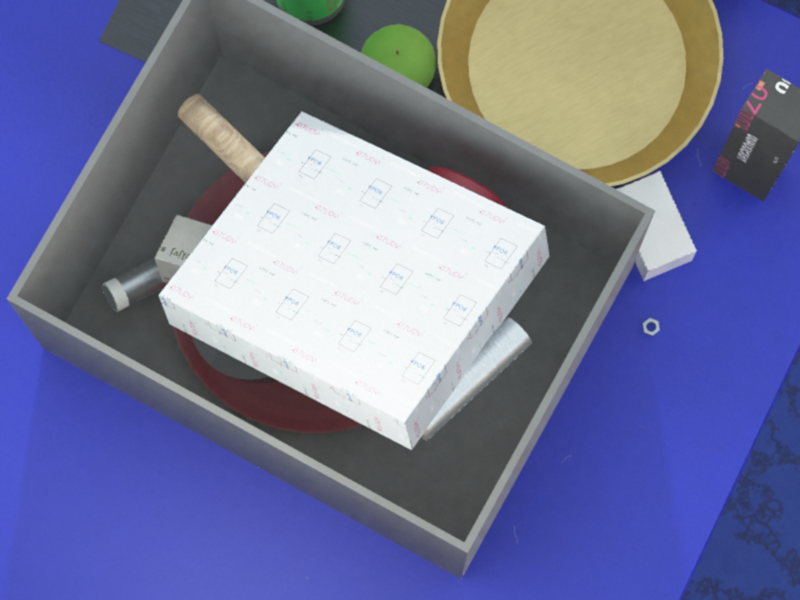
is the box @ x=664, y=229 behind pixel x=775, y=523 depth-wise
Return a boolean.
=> false
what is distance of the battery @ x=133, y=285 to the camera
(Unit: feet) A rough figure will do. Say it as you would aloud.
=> eight feet
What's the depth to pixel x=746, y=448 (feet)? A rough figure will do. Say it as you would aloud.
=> eight feet
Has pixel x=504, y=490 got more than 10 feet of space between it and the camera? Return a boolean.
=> false
